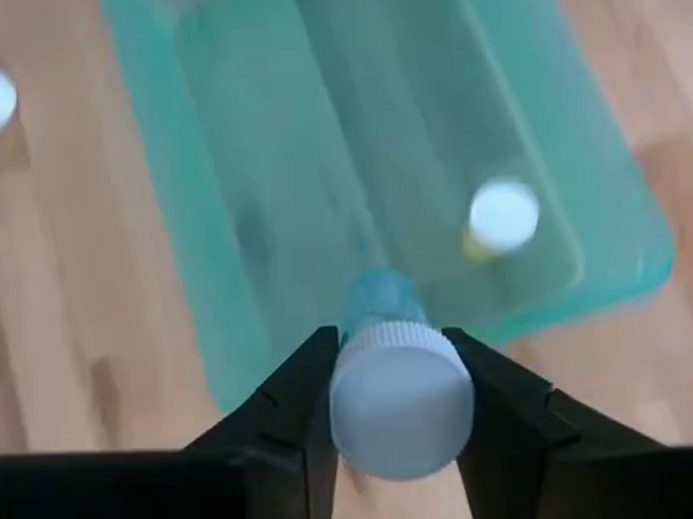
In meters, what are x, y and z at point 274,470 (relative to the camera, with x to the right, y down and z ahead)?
(-0.007, 0.021, 0.048)

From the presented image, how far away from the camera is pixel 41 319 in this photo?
283 millimetres

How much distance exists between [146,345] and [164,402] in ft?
0.109

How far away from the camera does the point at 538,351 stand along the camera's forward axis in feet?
0.808

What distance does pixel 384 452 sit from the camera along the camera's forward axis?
0.085 m

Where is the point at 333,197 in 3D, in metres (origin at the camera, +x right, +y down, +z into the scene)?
(-0.007, -0.035, 0.273)

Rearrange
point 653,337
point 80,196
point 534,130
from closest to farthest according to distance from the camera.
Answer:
point 653,337 → point 534,130 → point 80,196

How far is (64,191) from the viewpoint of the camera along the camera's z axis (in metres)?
0.297

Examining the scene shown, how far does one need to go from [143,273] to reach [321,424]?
0.237 m

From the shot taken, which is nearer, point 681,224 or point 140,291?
point 681,224

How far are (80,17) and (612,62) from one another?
32.8cm

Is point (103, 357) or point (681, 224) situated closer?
point (681, 224)

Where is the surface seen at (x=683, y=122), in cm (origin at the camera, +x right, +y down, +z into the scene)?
(17.9, -7.3, 25.6)

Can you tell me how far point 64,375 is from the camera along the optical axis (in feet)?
0.904

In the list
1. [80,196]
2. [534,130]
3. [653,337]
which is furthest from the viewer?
[80,196]

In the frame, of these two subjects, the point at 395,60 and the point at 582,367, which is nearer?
the point at 582,367

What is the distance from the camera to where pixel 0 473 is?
35mm

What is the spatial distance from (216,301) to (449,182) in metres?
0.144

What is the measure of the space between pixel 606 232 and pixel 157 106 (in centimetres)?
26.7

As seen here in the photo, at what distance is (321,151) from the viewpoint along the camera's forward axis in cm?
27.9

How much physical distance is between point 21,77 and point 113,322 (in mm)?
179

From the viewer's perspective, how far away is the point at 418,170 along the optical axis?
0.885ft

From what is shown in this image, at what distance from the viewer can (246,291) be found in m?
0.270
